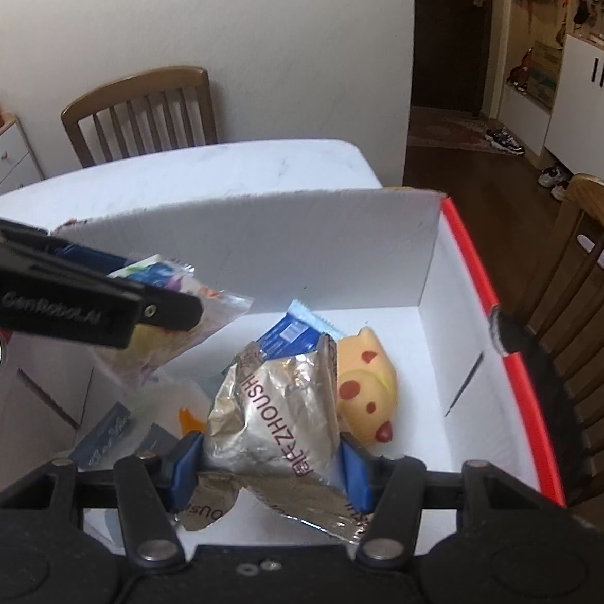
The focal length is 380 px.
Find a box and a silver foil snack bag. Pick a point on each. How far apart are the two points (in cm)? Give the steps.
Box: at (390, 262), depth ≈ 26.1 cm
Silver foil snack bag: at (273, 420), depth ≈ 12.3 cm
Difference in the image plane ≈ 12.0 cm
Depth difference = 26.1 − 12.3 = 13.8 cm
Straight-line distance = √(difference in the image plane² + depth difference²) = √(12.0² + 13.8²) = 18.3 cm
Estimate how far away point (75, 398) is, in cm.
26.3
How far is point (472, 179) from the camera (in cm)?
175.3
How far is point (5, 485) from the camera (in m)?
0.174
